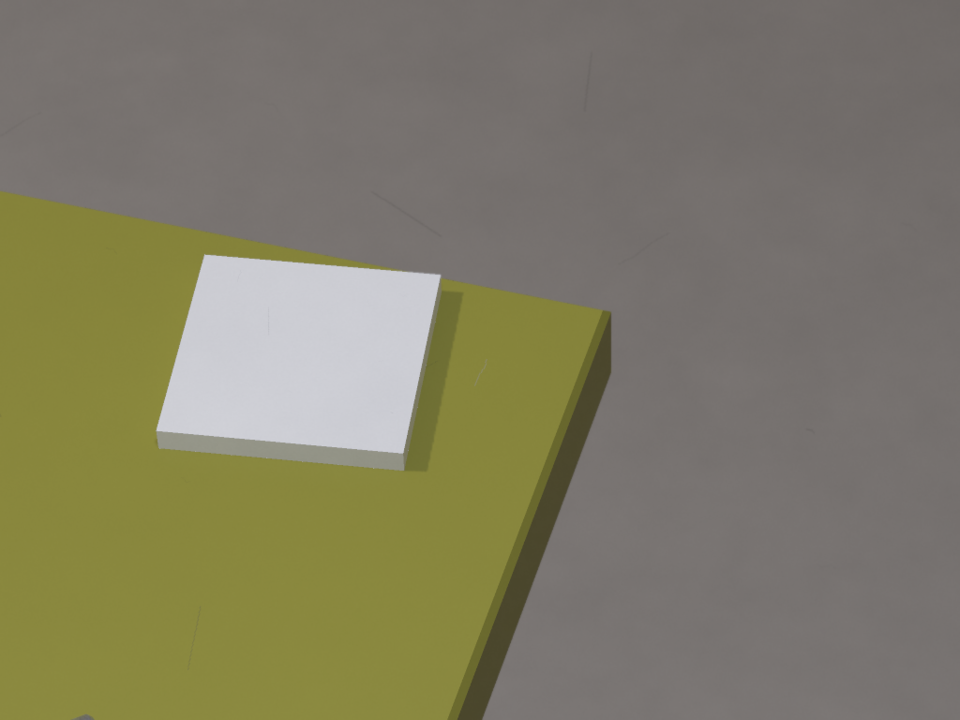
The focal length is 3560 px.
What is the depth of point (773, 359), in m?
1.878
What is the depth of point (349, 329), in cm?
101.0
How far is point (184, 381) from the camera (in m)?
0.998
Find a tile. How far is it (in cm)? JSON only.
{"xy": [301, 363], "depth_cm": 100.1}
